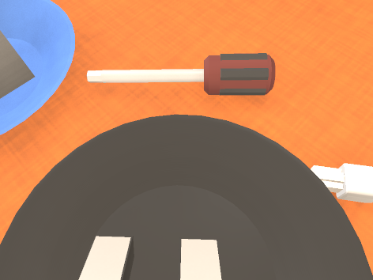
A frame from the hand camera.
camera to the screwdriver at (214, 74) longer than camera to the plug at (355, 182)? yes
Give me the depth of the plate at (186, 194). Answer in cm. It's roughly 16.7 centimeters from the lens.
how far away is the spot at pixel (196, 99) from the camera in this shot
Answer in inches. Roughly 7.9 inches.
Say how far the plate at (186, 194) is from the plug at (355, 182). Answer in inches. About 3.5 inches.
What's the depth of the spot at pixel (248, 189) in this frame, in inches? Depth: 6.4 inches.
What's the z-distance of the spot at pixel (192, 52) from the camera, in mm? 222 millimeters, roughly.
